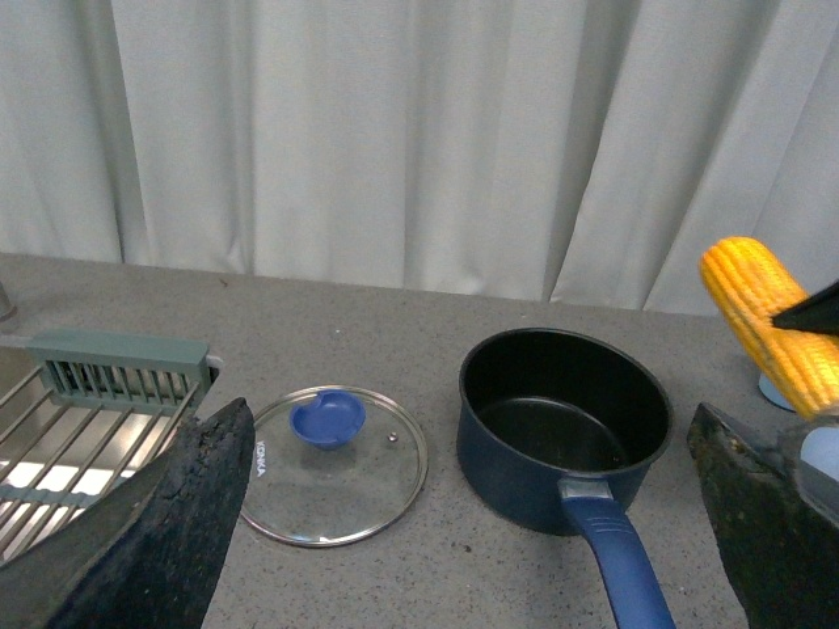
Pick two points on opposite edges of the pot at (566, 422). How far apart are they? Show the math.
Actual span ≈ 13.3 cm
Edge pixels: (468, 480), (643, 478)
Span in the image = √((643 − 468)² + (480 − 478)²) = 175 px
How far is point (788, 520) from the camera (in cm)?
7.4
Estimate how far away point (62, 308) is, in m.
0.639
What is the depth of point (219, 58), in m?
0.579
